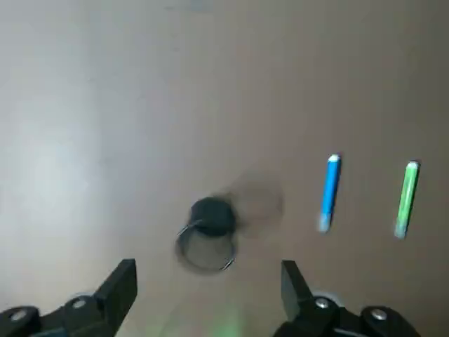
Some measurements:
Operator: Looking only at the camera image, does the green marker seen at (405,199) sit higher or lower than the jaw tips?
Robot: In the camera image, the green marker seen at (405,199) appears higher than the jaw tips.
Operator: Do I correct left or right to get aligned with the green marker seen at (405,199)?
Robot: Right, that's it.
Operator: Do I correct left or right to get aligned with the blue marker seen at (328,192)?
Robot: Right, that's it.
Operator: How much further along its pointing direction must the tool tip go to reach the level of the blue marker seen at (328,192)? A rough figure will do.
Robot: Approximately 28 cm.
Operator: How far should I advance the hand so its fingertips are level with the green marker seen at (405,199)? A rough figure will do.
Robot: Estimated 28 cm.
